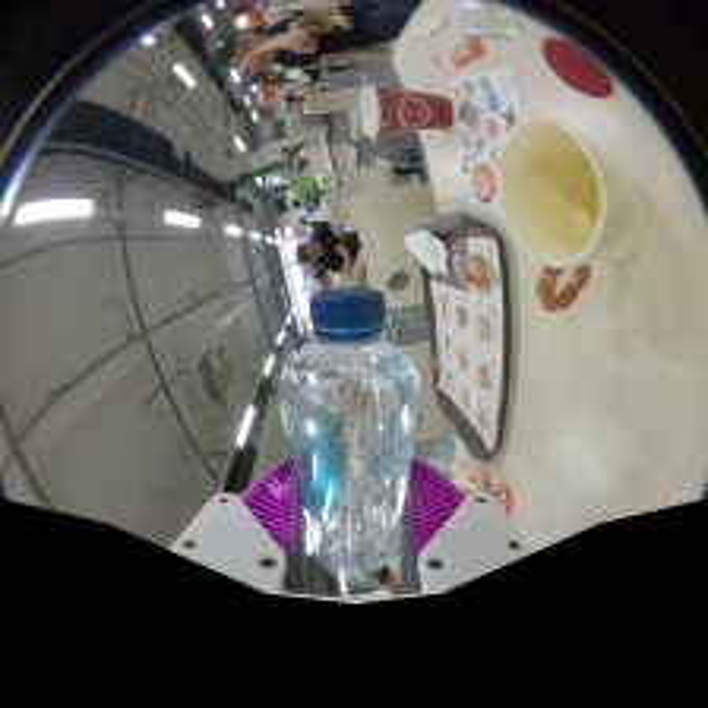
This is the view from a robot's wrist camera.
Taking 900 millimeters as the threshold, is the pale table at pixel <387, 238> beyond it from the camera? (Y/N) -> N
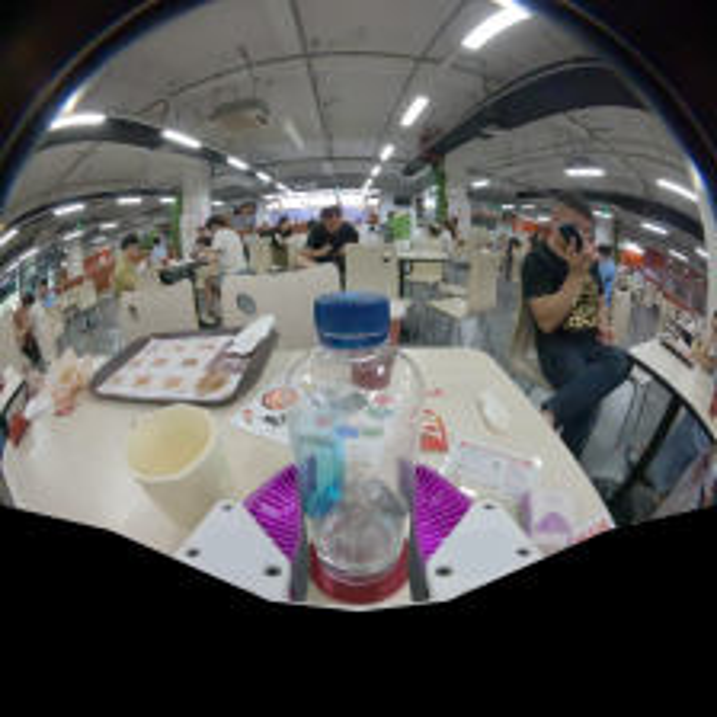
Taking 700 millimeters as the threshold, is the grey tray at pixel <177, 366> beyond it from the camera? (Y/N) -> N
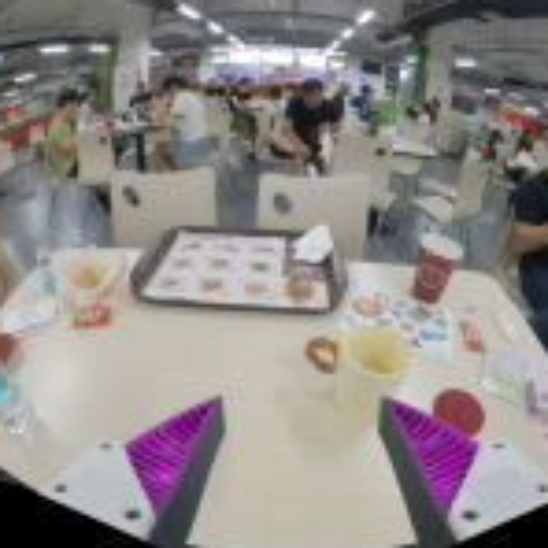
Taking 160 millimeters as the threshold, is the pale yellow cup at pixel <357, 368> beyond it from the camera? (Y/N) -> Y
